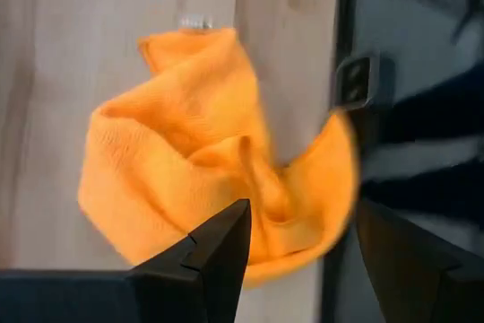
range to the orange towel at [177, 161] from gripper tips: 93 millimetres.
